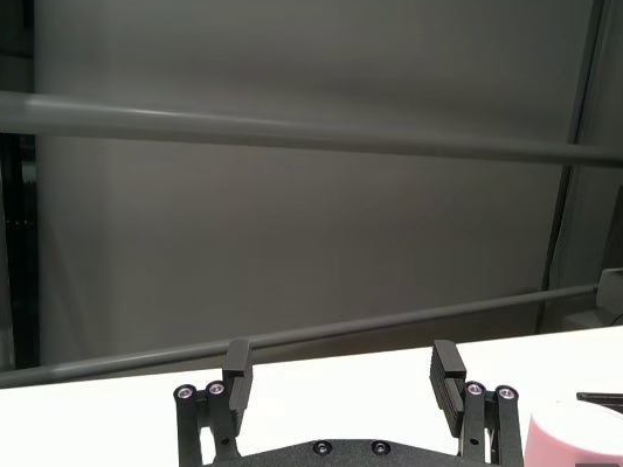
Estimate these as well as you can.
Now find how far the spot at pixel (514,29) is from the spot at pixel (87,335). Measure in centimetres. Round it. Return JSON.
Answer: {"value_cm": 115}
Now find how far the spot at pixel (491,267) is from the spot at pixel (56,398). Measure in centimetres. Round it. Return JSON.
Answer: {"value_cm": 112}
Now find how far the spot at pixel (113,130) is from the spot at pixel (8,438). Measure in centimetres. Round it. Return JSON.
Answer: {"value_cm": 36}
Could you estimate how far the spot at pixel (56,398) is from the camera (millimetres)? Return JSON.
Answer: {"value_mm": 375}
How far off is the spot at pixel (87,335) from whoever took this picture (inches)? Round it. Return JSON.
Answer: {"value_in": 32}
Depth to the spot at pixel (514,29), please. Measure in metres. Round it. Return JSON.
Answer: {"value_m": 1.08}
